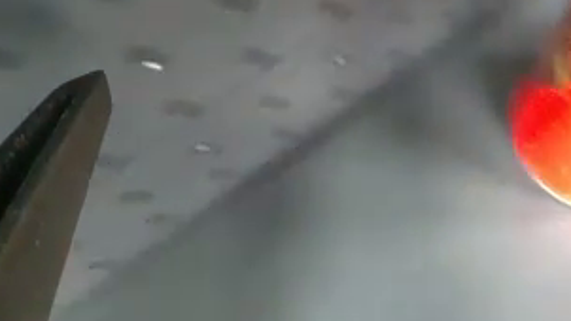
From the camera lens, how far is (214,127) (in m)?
0.18

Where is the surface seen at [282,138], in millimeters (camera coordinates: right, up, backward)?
(0, 7, -209)

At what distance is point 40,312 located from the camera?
9.9 centimetres

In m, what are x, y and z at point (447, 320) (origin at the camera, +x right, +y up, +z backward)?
(0.051, -0.050, -0.199)

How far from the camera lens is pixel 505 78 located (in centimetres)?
23.2

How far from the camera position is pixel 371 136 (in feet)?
0.75

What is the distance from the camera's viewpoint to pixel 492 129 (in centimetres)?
22.4

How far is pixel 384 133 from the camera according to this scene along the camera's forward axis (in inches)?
8.96

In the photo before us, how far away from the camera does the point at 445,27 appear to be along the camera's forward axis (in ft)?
0.74

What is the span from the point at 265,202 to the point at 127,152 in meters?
0.07

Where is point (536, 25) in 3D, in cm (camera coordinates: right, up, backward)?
(9.9, 5.3, -24.1)

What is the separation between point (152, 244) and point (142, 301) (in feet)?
0.06

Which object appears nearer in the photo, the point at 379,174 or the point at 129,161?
the point at 129,161

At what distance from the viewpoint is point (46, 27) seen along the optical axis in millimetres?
120

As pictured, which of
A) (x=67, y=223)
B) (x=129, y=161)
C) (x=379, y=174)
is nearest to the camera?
(x=67, y=223)

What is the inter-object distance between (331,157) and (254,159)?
32mm

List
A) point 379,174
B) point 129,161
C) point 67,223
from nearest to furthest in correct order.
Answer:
point 67,223, point 129,161, point 379,174

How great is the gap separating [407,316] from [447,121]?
0.235ft

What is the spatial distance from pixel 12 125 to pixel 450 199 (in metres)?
0.14

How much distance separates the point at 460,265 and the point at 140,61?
0.12m

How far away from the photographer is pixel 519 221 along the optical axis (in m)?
0.21

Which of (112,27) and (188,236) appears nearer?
(112,27)

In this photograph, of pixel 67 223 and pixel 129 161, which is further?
pixel 129 161
